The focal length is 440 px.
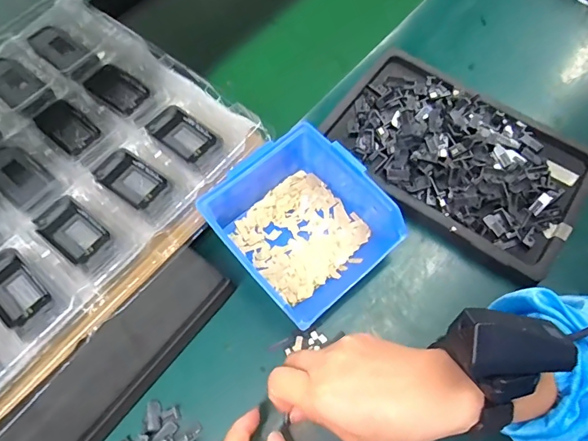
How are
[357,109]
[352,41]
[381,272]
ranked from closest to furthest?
[381,272] < [357,109] < [352,41]

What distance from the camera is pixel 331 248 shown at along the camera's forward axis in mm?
395

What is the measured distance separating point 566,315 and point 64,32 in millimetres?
537

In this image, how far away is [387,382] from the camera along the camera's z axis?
0.276 meters

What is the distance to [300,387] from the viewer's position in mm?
287

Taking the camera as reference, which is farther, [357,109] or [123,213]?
[357,109]

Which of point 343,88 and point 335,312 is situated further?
point 343,88

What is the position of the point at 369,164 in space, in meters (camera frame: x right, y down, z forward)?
(0.074, -0.054, 0.416)

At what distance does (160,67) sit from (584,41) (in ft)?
1.574

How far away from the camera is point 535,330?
246mm

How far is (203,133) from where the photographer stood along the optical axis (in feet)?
1.318

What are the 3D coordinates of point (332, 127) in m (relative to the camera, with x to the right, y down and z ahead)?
(0.041, -0.097, 0.450)

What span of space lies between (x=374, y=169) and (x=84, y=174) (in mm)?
258

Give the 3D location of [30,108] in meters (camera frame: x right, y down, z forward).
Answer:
(-0.250, -0.108, 0.440)

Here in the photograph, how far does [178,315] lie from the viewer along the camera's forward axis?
35.8 cm

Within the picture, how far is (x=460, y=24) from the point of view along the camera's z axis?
19.59 inches

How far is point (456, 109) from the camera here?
426 millimetres

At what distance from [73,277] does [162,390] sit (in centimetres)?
11.3

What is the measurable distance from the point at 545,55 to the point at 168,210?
44.3cm

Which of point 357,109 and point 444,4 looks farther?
point 444,4

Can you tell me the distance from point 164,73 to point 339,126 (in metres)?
0.178

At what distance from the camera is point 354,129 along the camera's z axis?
432 millimetres

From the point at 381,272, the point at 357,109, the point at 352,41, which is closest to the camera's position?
the point at 381,272
